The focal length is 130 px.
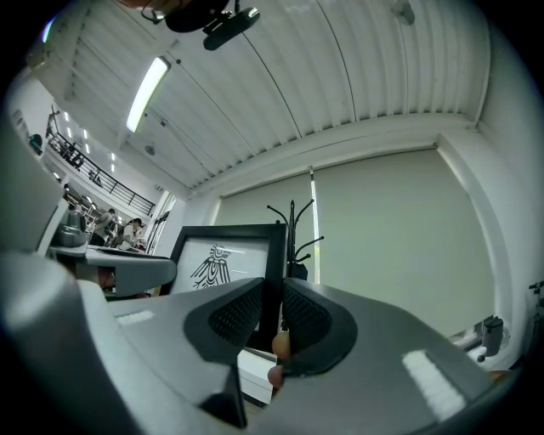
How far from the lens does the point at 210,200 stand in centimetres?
222.2

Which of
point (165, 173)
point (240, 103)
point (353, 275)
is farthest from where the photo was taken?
point (165, 173)

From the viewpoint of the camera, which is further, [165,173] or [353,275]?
[165,173]

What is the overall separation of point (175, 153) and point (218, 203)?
48.63 inches

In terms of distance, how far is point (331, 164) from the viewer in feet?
4.675

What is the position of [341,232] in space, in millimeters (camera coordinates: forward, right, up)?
(1067, 594, -140)

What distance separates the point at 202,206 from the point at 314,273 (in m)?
2.221

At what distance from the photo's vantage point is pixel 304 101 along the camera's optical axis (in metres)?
1.087

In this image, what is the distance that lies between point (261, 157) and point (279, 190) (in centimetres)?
57.9

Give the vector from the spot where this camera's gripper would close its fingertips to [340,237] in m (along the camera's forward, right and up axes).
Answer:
(0.943, 0.584, -0.130)

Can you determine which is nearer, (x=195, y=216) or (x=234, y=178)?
(x=234, y=178)

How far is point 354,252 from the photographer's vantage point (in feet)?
3.073

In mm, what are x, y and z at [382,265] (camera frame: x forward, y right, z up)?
(774, 828, -375)

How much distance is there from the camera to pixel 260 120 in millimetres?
1339

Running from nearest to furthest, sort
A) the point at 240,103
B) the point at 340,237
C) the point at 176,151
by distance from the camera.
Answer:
the point at 340,237 < the point at 240,103 < the point at 176,151

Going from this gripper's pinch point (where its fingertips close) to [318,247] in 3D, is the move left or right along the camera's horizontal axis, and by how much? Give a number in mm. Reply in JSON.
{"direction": "right", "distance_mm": 402}

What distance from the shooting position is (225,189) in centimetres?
222.4

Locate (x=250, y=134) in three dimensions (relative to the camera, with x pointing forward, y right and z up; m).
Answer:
(1.526, -0.329, 1.100)

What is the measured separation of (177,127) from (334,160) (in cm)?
222.0

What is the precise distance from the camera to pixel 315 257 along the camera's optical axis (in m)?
1.091

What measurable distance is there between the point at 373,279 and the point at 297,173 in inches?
56.50

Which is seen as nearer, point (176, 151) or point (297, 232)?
point (297, 232)

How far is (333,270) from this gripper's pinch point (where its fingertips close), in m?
1.061

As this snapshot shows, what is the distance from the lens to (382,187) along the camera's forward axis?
102.1 cm

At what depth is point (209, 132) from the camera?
1.496 meters

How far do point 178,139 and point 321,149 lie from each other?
214.5 centimetres

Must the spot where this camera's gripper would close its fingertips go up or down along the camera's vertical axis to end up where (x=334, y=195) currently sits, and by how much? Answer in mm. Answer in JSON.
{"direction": "up", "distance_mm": 271}
